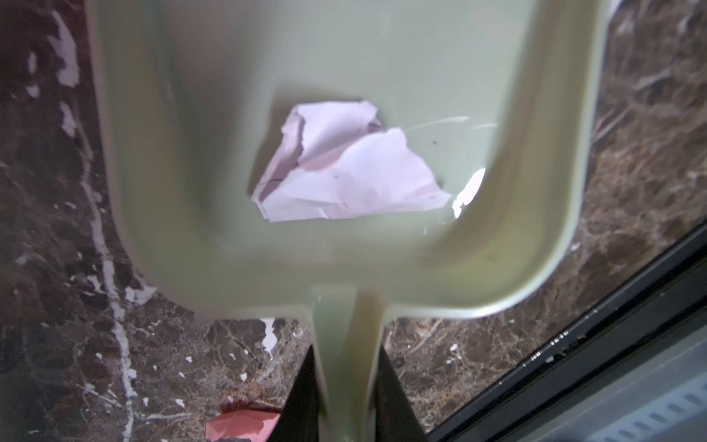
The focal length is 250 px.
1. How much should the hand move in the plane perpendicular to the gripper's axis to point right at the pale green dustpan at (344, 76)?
right: 0.1 cm, then up: 8.9 cm
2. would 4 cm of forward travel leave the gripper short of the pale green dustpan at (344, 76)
no
